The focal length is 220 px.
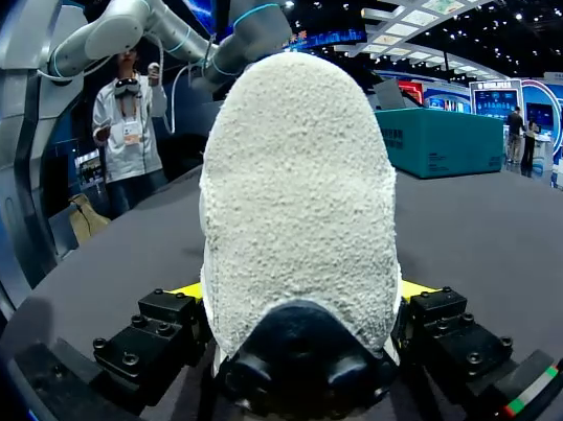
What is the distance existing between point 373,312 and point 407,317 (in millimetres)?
28

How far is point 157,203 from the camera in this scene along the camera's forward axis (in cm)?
42.5

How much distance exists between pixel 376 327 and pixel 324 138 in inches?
2.45

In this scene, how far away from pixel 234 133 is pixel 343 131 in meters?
0.033

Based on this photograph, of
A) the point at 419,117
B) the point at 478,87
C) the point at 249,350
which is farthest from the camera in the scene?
the point at 478,87

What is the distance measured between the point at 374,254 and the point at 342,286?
0.014 meters

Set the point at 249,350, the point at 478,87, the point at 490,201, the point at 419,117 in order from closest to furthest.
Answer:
the point at 249,350 < the point at 490,201 < the point at 419,117 < the point at 478,87

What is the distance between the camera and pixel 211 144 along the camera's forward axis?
0.068 metres

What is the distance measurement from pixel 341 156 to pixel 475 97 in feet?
26.231

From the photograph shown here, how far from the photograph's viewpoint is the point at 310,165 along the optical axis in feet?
0.204

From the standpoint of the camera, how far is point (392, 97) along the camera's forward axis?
28.16 inches

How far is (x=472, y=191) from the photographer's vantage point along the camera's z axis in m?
0.275

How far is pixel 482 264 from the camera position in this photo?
0.126 m

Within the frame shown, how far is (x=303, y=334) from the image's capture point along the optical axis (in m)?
0.052

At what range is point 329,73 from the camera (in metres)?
0.062

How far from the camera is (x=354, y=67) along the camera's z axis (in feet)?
7.441

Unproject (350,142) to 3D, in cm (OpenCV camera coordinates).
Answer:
(2.0, -2.1, 6.3)

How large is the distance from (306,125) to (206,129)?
2.708 meters

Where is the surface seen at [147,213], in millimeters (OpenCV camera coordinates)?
(-255, 8, 365)

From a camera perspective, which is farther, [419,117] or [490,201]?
[419,117]

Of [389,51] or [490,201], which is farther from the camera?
[389,51]

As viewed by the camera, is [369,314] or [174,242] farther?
[174,242]

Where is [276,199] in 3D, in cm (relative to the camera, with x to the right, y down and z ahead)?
(-0.1, -0.3, 6.3)
